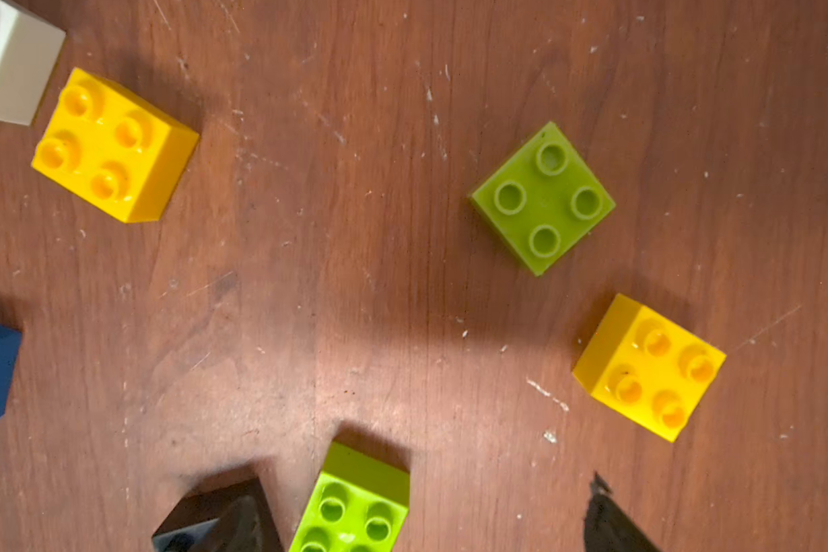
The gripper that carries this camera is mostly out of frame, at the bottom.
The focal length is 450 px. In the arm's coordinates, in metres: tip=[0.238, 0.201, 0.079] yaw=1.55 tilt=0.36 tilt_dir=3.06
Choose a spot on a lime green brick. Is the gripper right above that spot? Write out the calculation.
Lime green brick: pixel (350, 516)
Where the gripper would land: (432, 401)
Gap right in the picture ≈ -0.026 m
Gap up in the picture ≈ -0.029 m
Picture right, in the arm's axes = (cos(yaw), sin(yaw)) = (cos(1.55), sin(1.55)) = (0.021, 1.000)
Picture up, in the arm's axes = (-sin(yaw), cos(yaw)) = (-1.000, 0.021)
Move = gap right × picture right + gap up × picture up = -0.026 × (0.021, 1.000) + (-0.029) × (-1.000, 0.021) = (0.028, -0.027) m
Target = tip + move = (0.238, 0.201) + (0.028, -0.027) = (0.266, 0.174) m
Length of the move = √(0.028² + (-0.027)²) = 0.039 m
Lined up (within 0.02 m)? 0.039 ≥ 0.02, so no
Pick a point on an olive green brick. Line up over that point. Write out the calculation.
Olive green brick: pixel (542, 198)
Where the gripper would land: (432, 401)
Gap right in the picture ≈ 0.033 m
Gap up in the picture ≈ 0.067 m
Picture right, in the arm's axes = (cos(yaw), sin(yaw)) = (cos(1.55), sin(1.55)) = (0.021, 1.000)
Picture up, in the arm's axes = (-sin(yaw), cos(yaw)) = (-1.000, 0.021)
Move = gap right × picture right + gap up × picture up = 0.033 × (0.021, 1.000) + 0.067 × (-1.000, 0.021) = (-0.066, 0.034) m
Target = tip + move = (0.238, 0.201) + (-0.066, 0.034) = (0.172, 0.235) m
Length of the move = √((-0.066)² + 0.034²) = 0.074 m
Lined up before moving (within 0.02 m)? 0.074 ≥ 0.02, so no
